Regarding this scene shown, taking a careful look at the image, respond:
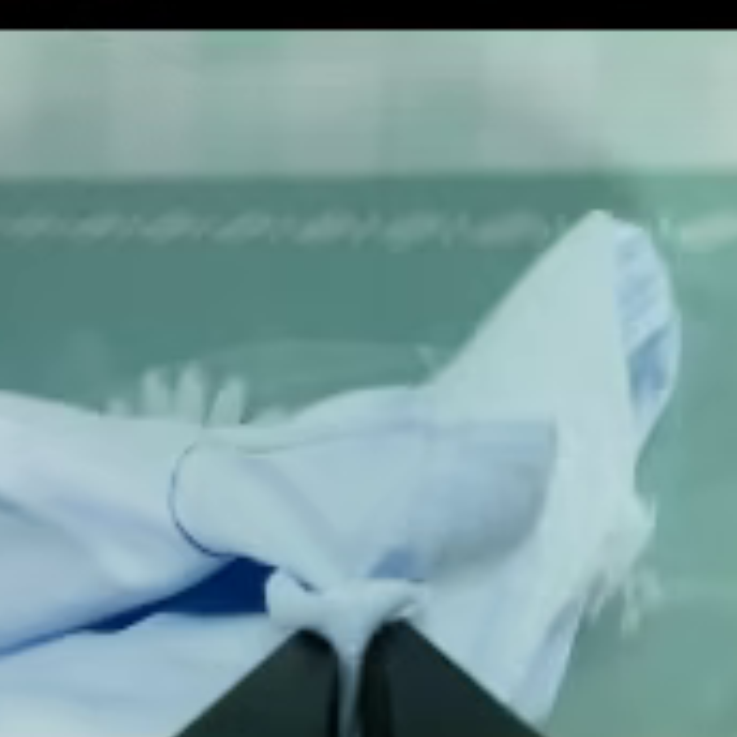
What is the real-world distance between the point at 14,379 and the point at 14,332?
0.020 m

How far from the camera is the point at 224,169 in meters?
0.384

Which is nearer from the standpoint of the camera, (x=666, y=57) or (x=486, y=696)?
(x=486, y=696)

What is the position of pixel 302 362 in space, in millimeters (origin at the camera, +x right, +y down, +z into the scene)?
(-25, -2, 377)

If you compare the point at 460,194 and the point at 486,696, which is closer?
the point at 486,696

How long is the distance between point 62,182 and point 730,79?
0.256 m

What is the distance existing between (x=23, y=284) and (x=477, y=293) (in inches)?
7.74

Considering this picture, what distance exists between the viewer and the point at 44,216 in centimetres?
41.3

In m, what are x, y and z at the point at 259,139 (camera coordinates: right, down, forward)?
(-0.041, -0.086, 0.379)

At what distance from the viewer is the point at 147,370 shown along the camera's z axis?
39.9cm

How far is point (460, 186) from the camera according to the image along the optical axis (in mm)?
355

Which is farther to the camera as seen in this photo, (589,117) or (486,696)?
(589,117)

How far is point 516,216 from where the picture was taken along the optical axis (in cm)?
34.8

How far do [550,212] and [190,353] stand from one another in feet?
0.491

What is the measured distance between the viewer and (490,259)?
0.352 metres

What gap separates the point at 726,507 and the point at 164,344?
0.220 m

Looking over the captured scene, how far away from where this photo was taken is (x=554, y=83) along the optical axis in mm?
342

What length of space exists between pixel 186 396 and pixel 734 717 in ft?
0.762

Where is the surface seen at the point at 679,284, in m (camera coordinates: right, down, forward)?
(0.102, -0.027, 0.330)

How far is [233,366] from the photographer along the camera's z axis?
1.267ft

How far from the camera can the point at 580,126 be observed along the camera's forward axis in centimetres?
34.0
